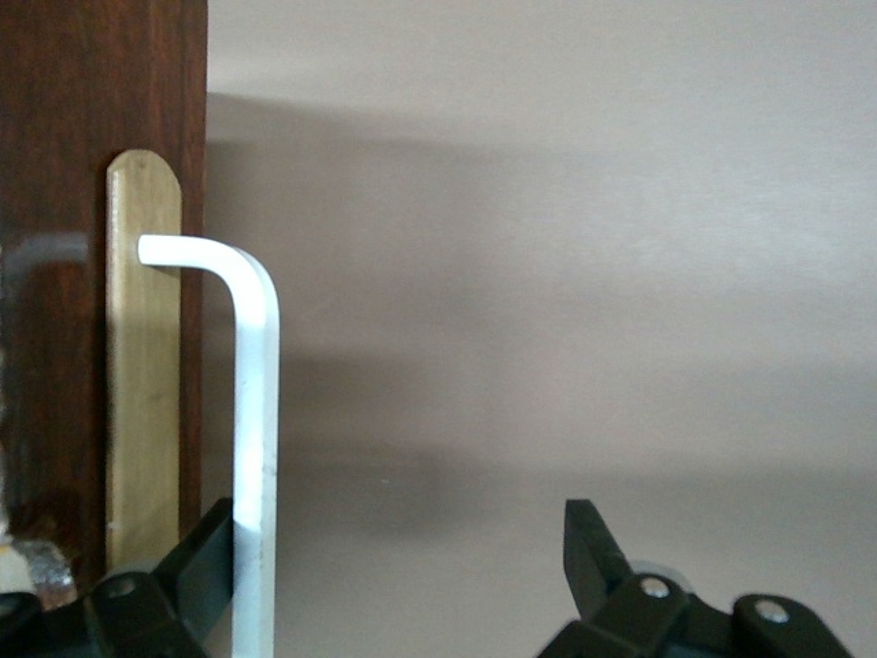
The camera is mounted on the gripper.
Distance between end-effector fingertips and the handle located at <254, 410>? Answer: About 6.7 cm from the handle located at <254, 410>.
